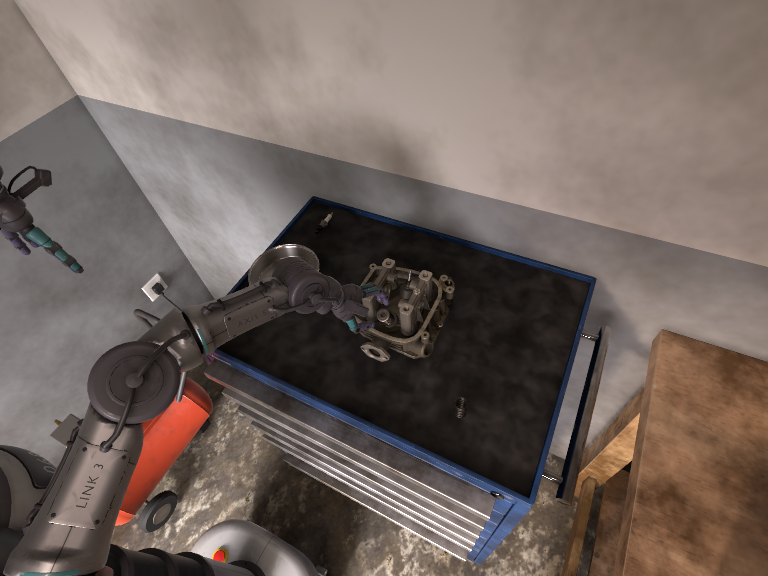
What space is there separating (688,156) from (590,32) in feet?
0.745

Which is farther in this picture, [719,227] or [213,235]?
[213,235]

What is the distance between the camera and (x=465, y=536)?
0.883 meters

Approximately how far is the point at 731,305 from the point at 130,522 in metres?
1.912

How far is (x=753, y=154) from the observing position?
57.6cm

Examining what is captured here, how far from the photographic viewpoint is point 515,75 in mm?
642

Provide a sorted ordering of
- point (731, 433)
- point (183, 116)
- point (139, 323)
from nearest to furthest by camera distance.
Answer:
point (731, 433)
point (183, 116)
point (139, 323)

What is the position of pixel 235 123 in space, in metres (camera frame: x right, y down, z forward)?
(-0.352, -0.390, 1.022)

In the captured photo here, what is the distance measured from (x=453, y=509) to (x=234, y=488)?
114.7 cm

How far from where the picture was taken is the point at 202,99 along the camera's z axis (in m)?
1.012

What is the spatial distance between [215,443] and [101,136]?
1171 millimetres

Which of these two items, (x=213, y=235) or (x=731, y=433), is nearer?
(x=731, y=433)

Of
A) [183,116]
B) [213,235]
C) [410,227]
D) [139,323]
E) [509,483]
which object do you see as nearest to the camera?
[509,483]

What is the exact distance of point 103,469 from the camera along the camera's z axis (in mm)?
420

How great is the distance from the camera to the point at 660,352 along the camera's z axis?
0.844 m

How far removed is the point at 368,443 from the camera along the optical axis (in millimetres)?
737

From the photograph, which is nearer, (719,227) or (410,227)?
(719,227)

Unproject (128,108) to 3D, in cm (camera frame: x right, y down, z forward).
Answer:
(-70.2, -49.3, 118.4)

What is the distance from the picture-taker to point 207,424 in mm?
1742

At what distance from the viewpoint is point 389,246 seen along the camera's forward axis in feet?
3.182

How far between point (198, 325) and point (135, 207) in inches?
50.50

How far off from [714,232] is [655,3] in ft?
1.190

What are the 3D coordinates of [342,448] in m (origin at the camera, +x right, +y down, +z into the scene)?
(-0.080, 0.308, 0.828)
